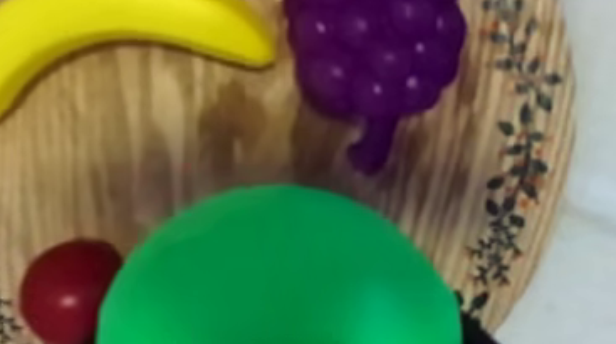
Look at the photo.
**Question:** Need the farther of point [410, 146] and point [297, 17] from the camera.
**Answer:** Comparing how far point [410, 146] and point [297, 17] are from the camera, the farther is point [410, 146].

**Question:** What's the straight distance from point [279, 334] over to the small red fruit at [69, 292] in cm?
**Answer:** From point [279, 334] to the small red fruit at [69, 292] it is 18.8 centimeters.

**Question:** how far away is the small red fruit at [69, 292] from the camera in this shot
Report lengths in cm.
**Answer:** Relative to the camera, the small red fruit at [69, 292] sits at a depth of 25.7 centimeters.

**Question:** If I'm looking through this camera, how far away is point [279, 334] in cm?
**Answer:** In this image, the depth of point [279, 334] is roughly 9.7 centimeters.

**Question:** Estimate how far from the lens point [593, 260] is. Report lengths in cm.
**Answer:** The z-distance from the camera to point [593, 260] is 29.3 centimeters.

**Question:** Compute the depth of point [381, 103] in camera coordinates. Report lengths in cm.
**Answer:** Point [381, 103] lies at roughly 24.7 centimeters from the camera.

**Question:** How far from point [606, 57] is point [381, 103] in cm?
**Answer:** The 3D distance between point [381, 103] and point [606, 57] comes to 12.0 centimeters.

**Question:** Give the depth of point [274, 93] relative to the camera. Report lengths in cm.
**Answer:** In this image, the depth of point [274, 93] is roughly 28.9 centimeters.

